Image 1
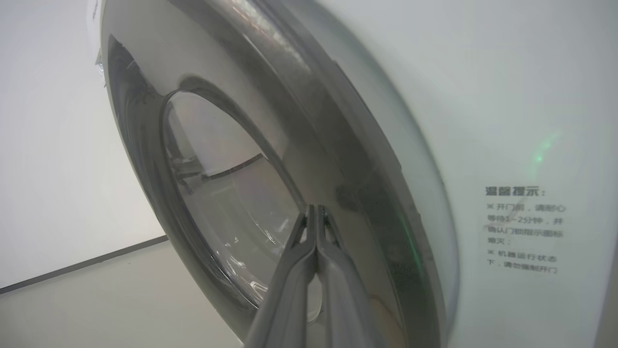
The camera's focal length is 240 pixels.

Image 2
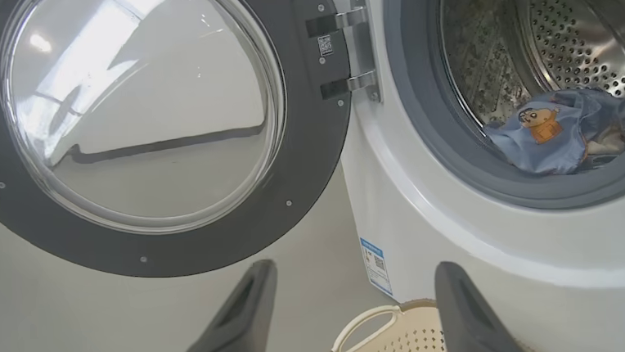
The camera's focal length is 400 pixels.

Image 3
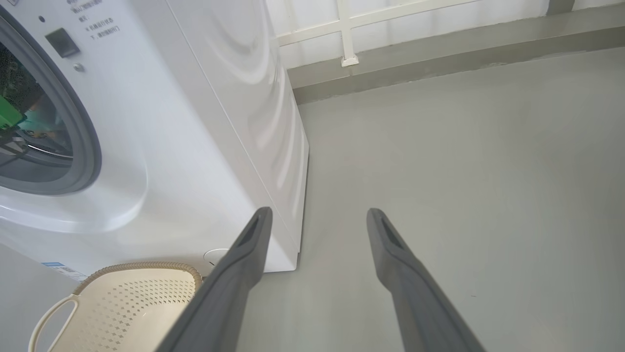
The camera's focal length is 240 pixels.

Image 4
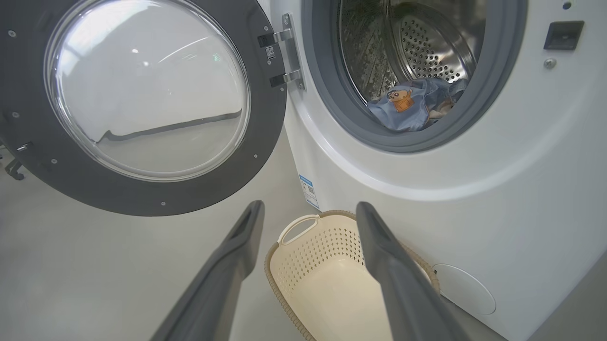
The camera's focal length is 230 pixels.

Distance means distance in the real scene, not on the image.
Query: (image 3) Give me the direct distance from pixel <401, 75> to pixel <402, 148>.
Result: 43.0 cm
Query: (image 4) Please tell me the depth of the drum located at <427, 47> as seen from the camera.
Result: 60.4 cm
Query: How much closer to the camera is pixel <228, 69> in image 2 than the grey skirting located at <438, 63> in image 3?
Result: 44.9 cm
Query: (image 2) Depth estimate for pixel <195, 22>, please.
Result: 44.9 cm
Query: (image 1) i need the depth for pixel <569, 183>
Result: 9.2 cm
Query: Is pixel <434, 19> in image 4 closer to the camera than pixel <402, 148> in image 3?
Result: Yes
